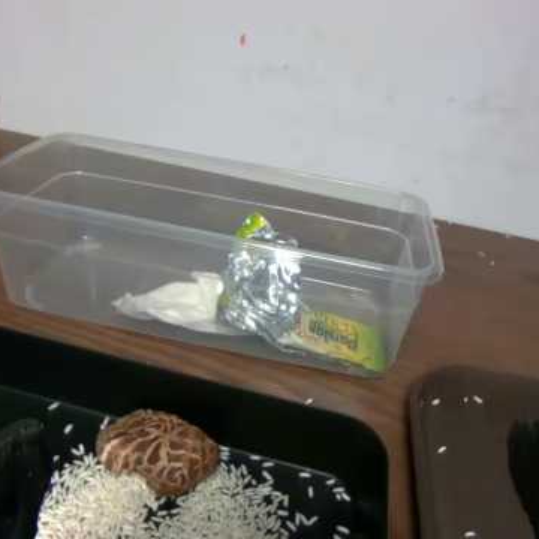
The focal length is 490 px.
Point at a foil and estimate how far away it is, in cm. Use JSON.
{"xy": [259, 304], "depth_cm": 33.1}
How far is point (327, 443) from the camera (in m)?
0.270
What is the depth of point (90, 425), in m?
0.283
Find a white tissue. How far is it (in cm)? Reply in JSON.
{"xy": [180, 304], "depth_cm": 34.3}
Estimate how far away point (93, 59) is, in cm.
60.6
